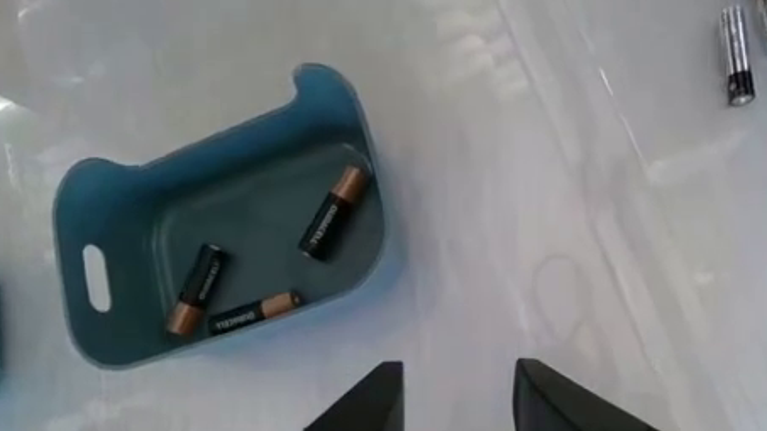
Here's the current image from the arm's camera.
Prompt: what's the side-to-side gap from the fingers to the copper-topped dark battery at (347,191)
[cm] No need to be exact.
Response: Left by 4 cm.

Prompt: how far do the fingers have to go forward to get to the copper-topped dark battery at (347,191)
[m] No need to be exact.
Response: ~0.17 m.

